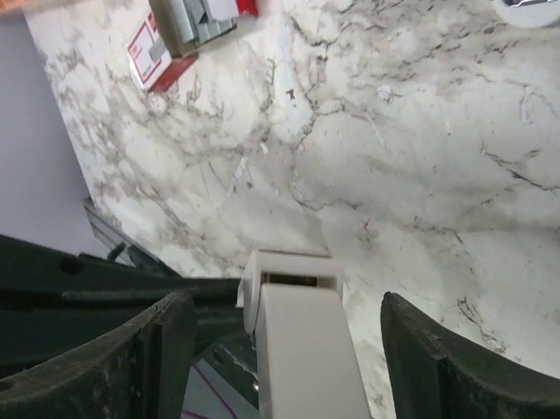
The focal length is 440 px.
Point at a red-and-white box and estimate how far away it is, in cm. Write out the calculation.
Pixel: (158, 71)
Opposite edges: (133, 37), (176, 80)
Apparent span = √((176 - 133)² + (80 - 37)²) = 61 px
Physical span ≈ 4.1 cm
Depth = focal length × physical span / apparent span = 440 × 4.1 / 61 = 29.6 cm
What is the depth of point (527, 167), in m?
0.151
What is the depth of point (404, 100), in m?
0.178
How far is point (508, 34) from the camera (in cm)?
13.9
